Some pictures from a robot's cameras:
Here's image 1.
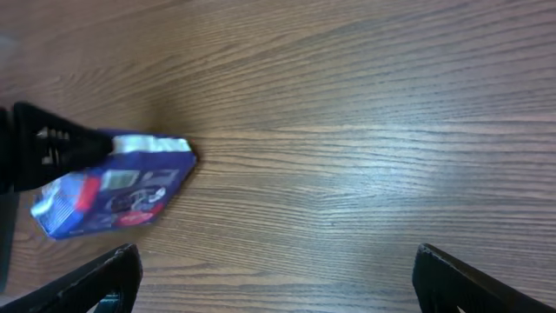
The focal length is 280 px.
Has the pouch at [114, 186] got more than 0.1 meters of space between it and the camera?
Yes.

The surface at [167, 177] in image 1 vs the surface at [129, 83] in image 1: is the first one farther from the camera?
No.

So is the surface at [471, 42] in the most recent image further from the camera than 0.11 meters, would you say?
Yes.

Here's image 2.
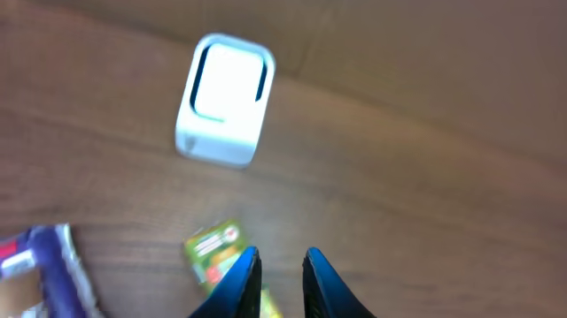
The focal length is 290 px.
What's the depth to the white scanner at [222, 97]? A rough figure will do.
I'd say 0.31 meters.

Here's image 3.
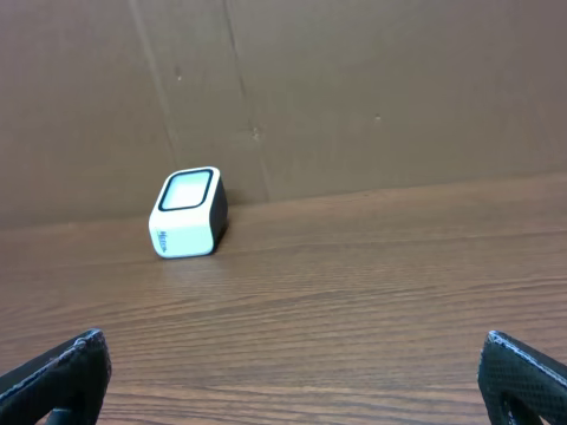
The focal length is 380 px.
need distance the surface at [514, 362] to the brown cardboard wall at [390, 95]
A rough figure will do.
Close to 0.53 meters.

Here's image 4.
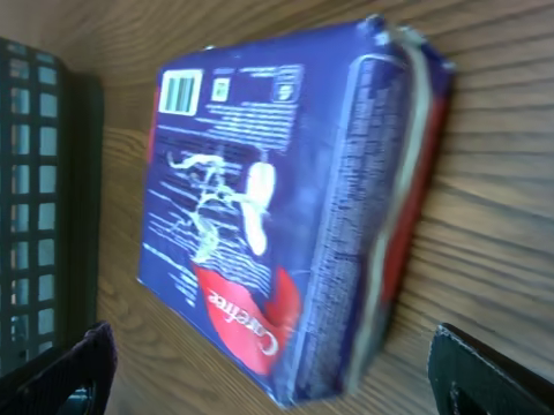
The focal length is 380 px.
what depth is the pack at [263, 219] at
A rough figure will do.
Depth: 0.13 meters.

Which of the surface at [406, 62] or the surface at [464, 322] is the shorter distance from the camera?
That would be the surface at [406, 62].

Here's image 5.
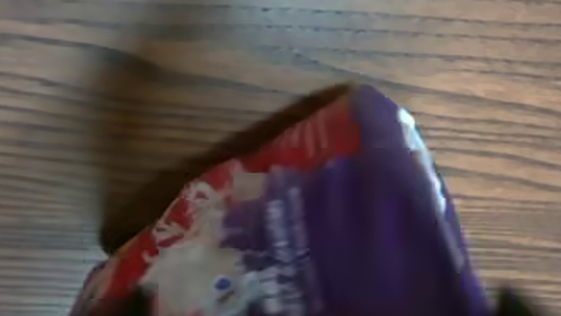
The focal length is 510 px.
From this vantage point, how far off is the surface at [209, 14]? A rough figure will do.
Roughly 0.18 meters from the viewpoint.

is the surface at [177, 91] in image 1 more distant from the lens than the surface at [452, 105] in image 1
Yes.

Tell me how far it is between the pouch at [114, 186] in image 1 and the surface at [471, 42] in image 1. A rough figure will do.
About 0.38 meters.

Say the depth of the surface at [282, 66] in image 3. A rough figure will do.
Somewhere near 0.57 meters.

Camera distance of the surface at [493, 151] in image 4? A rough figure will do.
I'd estimate 0.13 meters.

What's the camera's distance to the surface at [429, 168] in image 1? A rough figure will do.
Somewhere near 0.27 meters.

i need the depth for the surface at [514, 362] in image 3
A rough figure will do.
It's roughly 0.08 meters from the lens.

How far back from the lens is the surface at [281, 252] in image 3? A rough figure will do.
About 0.50 meters.

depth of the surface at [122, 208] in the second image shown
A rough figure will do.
Its depth is about 0.31 meters.

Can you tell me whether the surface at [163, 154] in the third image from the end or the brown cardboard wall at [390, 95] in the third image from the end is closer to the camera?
That would be the brown cardboard wall at [390, 95] in the third image from the end.

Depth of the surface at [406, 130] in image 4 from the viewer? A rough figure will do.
About 0.12 meters.

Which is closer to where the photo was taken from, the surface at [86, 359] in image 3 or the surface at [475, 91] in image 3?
Should be the surface at [86, 359] in image 3.

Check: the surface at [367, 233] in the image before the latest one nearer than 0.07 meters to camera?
No.

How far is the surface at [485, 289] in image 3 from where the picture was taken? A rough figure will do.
It's 0.37 meters away.

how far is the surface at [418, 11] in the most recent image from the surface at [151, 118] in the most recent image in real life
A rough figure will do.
It comes to 0.11 meters.

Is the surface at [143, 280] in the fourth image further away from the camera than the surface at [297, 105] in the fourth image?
Yes.

